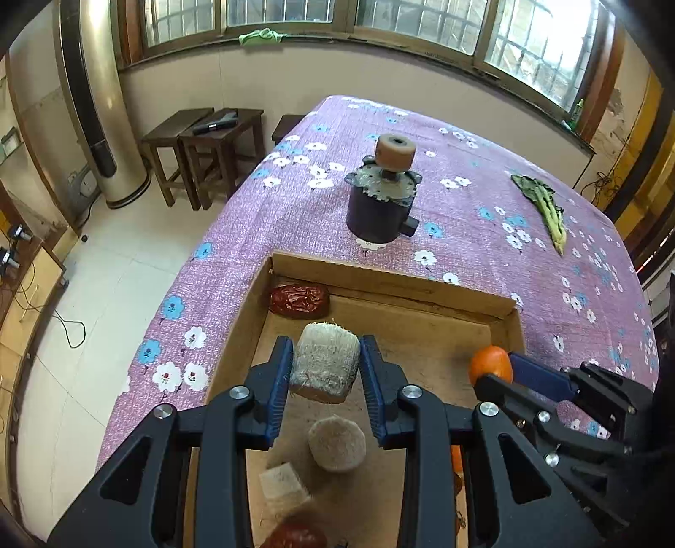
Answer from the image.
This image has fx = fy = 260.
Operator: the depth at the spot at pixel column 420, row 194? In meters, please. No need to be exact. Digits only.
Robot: 0.29
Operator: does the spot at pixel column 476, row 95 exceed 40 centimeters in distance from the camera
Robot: yes
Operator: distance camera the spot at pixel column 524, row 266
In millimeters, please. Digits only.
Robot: 245
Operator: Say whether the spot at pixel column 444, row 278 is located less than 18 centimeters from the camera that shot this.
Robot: no
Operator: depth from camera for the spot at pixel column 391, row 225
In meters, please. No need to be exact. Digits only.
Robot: 0.22
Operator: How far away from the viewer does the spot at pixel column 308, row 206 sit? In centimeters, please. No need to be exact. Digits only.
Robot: 25
